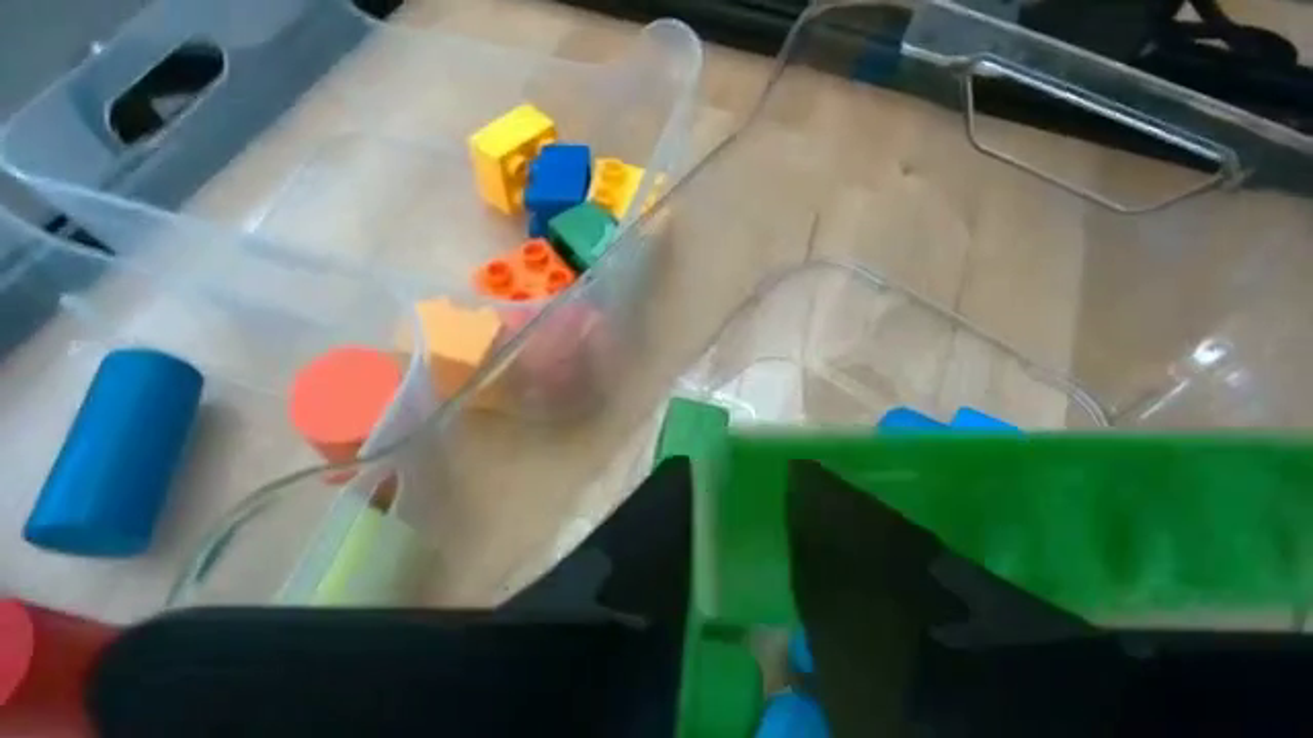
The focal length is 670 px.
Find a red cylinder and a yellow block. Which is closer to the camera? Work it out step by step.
Red cylinder: at (52, 642), depth ≈ 14.7 cm
Yellow block: at (507, 142), depth ≈ 27.1 cm
Comparison: 14.7 < 27.1
Answer: red cylinder
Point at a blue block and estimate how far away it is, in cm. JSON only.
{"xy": [559, 171], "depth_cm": 26.1}
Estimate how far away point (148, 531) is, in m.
0.204
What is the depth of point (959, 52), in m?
0.327
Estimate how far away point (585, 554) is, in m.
0.071
